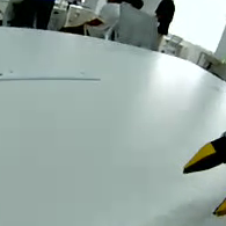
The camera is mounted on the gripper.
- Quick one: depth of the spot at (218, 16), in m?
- approximately 5.20 m
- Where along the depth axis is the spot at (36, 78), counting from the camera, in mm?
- approximately 525 mm
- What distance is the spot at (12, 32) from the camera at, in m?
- approximately 0.87 m
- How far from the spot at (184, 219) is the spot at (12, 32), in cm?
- approximately 88 cm
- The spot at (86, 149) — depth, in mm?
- approximately 352 mm
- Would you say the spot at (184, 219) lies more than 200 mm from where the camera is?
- yes
